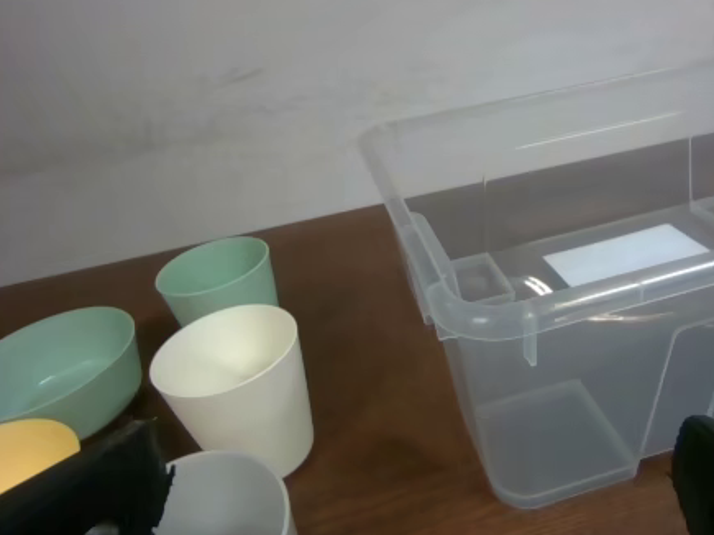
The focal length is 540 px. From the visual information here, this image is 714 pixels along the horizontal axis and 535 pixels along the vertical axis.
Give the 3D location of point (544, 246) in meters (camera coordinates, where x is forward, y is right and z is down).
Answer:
(0.461, 0.168, -0.018)

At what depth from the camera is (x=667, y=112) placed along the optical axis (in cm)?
42.0

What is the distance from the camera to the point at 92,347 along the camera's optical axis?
45.5cm

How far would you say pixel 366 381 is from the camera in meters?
0.372

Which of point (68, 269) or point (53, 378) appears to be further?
point (68, 269)

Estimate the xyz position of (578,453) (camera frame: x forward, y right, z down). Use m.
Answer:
(0.246, 0.107, 0.090)

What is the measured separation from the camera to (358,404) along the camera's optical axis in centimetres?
35.5

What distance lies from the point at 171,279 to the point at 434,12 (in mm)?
371

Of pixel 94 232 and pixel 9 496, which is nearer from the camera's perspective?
pixel 9 496

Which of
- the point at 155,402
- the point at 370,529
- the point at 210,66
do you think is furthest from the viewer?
the point at 210,66

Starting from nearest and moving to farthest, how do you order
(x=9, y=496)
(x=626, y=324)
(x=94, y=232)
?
1. (x=9, y=496)
2. (x=626, y=324)
3. (x=94, y=232)

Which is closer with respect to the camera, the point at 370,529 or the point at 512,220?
the point at 370,529

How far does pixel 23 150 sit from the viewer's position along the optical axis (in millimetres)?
576

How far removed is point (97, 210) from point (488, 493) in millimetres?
514

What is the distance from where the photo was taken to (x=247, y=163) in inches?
23.52

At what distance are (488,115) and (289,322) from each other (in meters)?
0.231

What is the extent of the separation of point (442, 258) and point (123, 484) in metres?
0.162

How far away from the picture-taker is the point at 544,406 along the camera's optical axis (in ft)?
0.729

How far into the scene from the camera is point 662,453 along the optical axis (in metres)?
0.266

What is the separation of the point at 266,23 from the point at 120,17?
13.2 cm

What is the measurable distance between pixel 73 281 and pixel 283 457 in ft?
1.393

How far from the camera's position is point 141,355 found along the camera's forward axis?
46.5cm

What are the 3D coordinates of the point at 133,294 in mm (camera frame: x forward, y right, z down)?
(565, -220, 27)
